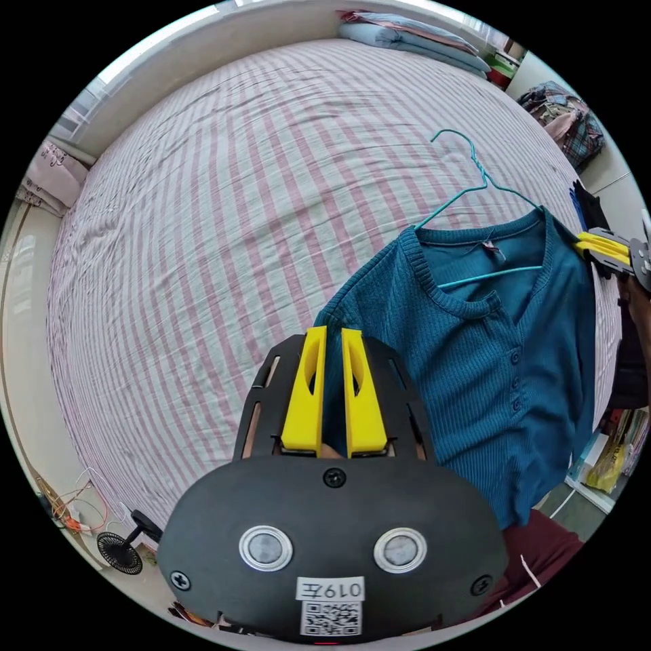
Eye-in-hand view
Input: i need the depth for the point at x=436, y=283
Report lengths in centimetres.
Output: 21.2 cm.
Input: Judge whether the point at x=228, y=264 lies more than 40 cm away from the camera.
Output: No.
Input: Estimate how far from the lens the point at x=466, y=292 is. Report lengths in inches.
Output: 8.1 in.
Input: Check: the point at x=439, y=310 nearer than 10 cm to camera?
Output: No.
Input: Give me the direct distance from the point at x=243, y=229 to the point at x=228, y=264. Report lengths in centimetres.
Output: 5.3 cm.
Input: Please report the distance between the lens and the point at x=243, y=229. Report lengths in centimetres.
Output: 23.2 cm.
